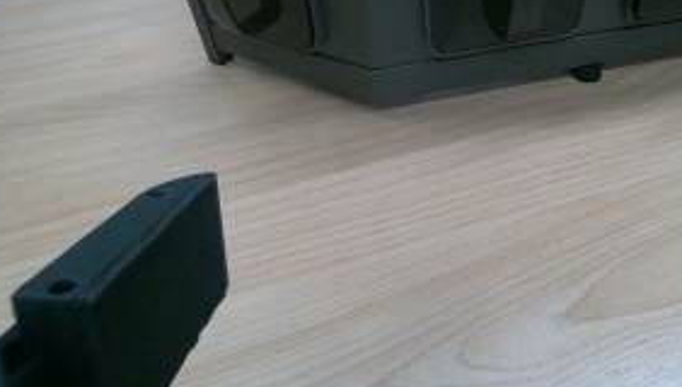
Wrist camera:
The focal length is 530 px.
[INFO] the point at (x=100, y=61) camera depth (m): 0.37
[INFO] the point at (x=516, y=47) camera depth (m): 0.26
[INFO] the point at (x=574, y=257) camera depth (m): 0.20
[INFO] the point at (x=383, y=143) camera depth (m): 0.27
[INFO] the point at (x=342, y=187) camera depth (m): 0.25
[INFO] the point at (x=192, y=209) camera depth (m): 0.09
